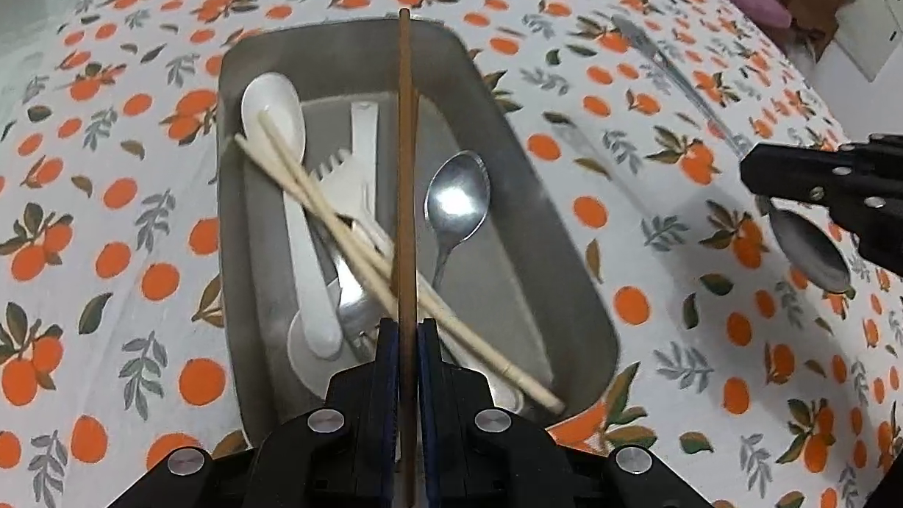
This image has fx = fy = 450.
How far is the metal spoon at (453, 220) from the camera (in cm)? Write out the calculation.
Actual size ≈ 2.7 cm
Opposite edges: (426, 220), (484, 220)
Size in pixels = 484 − 426 = 58 px
Depth = focal length × actual size ÷ size in pixels = 450 × 2.7 ÷ 58 = 20.9 cm
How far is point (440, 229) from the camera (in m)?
0.21
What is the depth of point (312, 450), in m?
0.07
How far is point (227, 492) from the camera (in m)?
0.07
